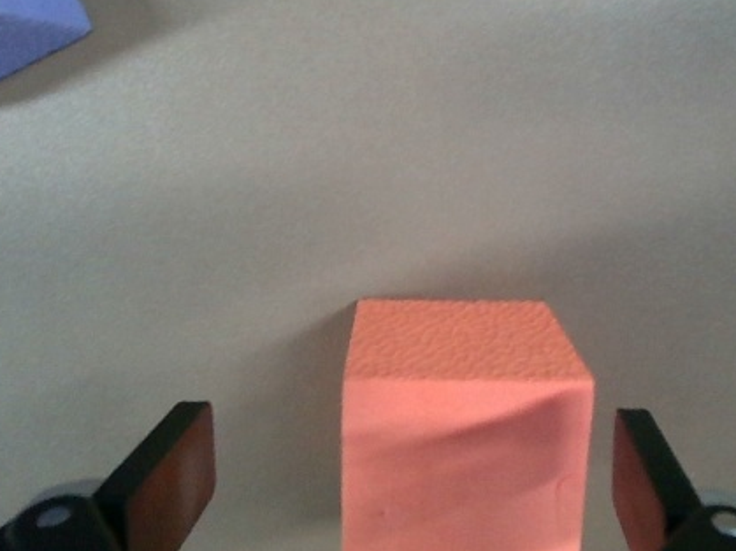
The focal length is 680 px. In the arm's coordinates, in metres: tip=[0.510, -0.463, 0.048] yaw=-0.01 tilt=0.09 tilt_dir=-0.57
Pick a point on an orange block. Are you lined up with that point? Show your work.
Orange block: at (464, 395)
Spot straight below the gripper: (414, 441)
Gap right in the image ≈ 0.012 m
Gap up in the image ≈ 0.015 m
Image right, in the arm's axes = (cos(yaw), sin(yaw)) = (cos(-0.01), sin(-0.01)) = (1.000, -0.010)
Image up, in the arm's axes = (-sin(yaw), cos(yaw)) = (0.010, 1.000)
Move = gap right × image right + gap up × image up = 0.012 × (1.000, -0.010) + 0.015 × (0.010, 1.000) = (0.012, 0.015) m
Goal = tip + move = (0.510, -0.463) + (0.012, 0.015) = (0.522, -0.448) m
Length of the move = √(0.012² + 0.015²) = 0.019 m
Lined up (within 0.02 m)? 0.019 < 0.02, so yes
